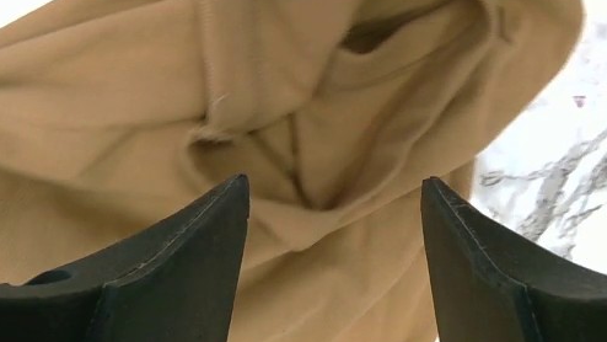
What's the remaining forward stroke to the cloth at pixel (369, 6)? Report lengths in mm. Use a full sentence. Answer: Along the gripper's pointing direction, the cloth lies ahead of the fingertips by 87 millimetres.
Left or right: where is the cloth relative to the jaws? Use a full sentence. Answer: In this image, the cloth sits on the gripper's right.
